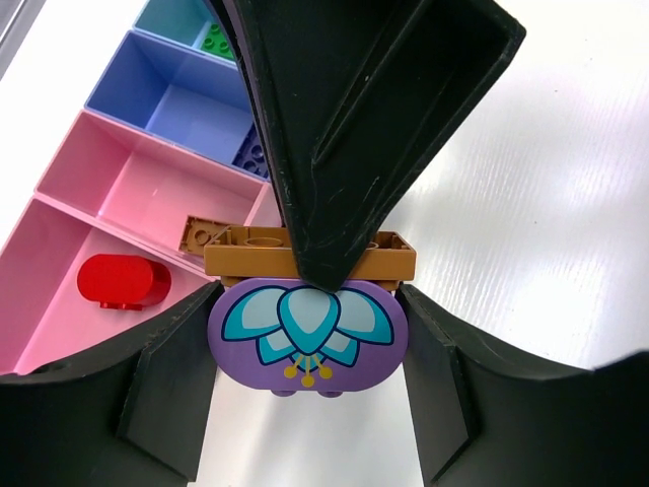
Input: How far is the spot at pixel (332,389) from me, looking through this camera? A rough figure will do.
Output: As far as I can tell, the spot at pixel (332,389) is 0.13 m from the camera.
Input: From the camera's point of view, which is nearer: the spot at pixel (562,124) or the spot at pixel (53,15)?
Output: Of the spot at pixel (562,124) and the spot at pixel (53,15), the one in front from the camera's view is the spot at pixel (562,124).
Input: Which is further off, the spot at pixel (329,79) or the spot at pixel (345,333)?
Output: Of the spot at pixel (329,79) and the spot at pixel (345,333), the more remote from the camera is the spot at pixel (345,333).
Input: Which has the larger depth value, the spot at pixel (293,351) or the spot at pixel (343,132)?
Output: Between the spot at pixel (293,351) and the spot at pixel (343,132), the greater distance from the camera belongs to the spot at pixel (293,351).
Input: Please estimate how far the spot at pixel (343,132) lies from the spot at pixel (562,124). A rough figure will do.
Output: distance from the spot at pixel (343,132) to the spot at pixel (562,124) is roughly 0.31 m
